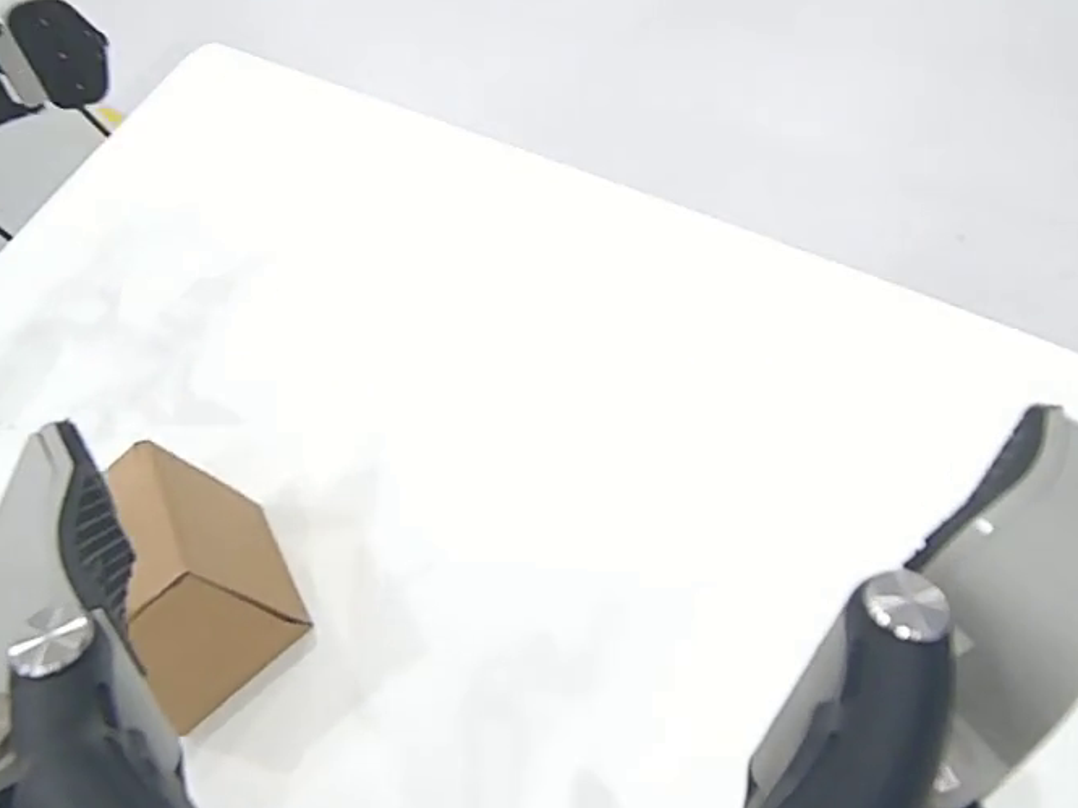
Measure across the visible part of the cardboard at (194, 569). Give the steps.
True size ≈ 11.5 cm
Endpoints: (139, 444), (244, 683)
Size in pixels = √((244 - 139)² + (683 - 444)²) = 261 px
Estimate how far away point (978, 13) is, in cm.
116.4
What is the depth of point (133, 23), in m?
2.513
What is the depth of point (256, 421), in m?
0.434
